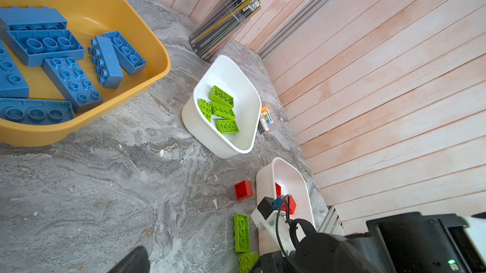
Between the blue lego seen at <68, 77> and the yellow tub seen at <94, 9>, which sits closer to the tool tip?
A) the yellow tub B) the blue lego
B) the blue lego
Report fingertip-to-lime green lego seen at <219, 95> range.
A) 418 mm B) 87 mm C) 191 mm D) 40 mm
A) 418 mm
Tell me the along-axis distance from the gripper's tips to the red lego seen at <244, 188>.
A) 130 mm B) 545 mm C) 266 mm
C) 266 mm
Identify whether the red lego seen at <244, 188> is left or right of the gripper in the image.
A) left B) right
B) right
